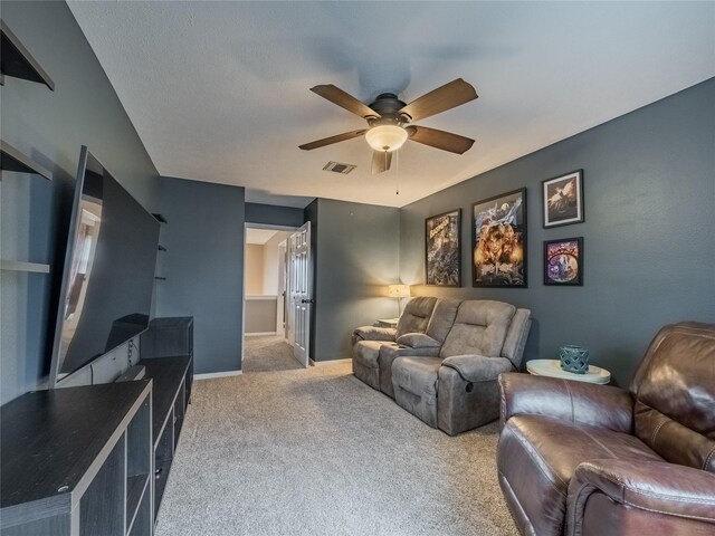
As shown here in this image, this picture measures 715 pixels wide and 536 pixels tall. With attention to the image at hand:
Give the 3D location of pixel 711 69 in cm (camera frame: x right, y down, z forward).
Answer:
(204, -114, 187)

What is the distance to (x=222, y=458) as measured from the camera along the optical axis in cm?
221

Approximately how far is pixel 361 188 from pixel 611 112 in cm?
262

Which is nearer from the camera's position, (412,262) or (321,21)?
(321,21)

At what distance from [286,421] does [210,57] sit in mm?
2685

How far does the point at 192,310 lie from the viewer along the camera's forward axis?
4.00 metres

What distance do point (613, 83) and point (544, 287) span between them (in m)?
1.63

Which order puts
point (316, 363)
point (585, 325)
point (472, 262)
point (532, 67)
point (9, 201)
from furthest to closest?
point (316, 363)
point (472, 262)
point (585, 325)
point (532, 67)
point (9, 201)

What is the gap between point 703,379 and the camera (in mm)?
1401

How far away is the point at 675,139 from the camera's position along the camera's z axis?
213 cm

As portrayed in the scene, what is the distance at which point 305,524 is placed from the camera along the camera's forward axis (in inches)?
64.0

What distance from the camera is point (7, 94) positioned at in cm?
102

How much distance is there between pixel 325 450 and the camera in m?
2.33

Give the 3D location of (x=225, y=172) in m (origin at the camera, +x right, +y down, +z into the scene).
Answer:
(-1.50, -1.08, 3.68)

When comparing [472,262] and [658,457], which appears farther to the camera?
[472,262]

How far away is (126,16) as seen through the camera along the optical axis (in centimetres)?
152

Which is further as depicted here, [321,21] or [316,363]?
[316,363]

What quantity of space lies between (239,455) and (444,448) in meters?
1.45

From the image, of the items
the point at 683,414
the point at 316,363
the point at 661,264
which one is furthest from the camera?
the point at 316,363

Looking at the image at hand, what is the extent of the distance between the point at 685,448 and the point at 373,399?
2.40m

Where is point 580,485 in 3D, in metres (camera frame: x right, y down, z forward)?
(0.74, 0.72, 1.08)

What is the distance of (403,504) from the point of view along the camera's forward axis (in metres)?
1.76

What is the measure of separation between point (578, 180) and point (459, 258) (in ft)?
5.02
